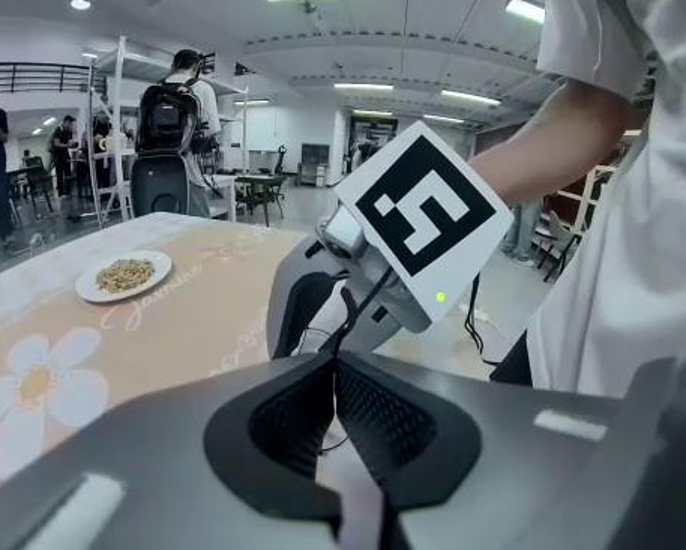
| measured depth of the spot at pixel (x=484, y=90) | 340.0 centimeters. |
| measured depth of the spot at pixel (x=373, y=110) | 450.5 centimeters. |
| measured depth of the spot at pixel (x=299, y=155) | 469.9 centimeters. |
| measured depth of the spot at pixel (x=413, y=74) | 338.9 centimeters. |
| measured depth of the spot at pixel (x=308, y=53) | 278.8 centimeters. |
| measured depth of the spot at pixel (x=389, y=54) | 275.1 centimeters. |
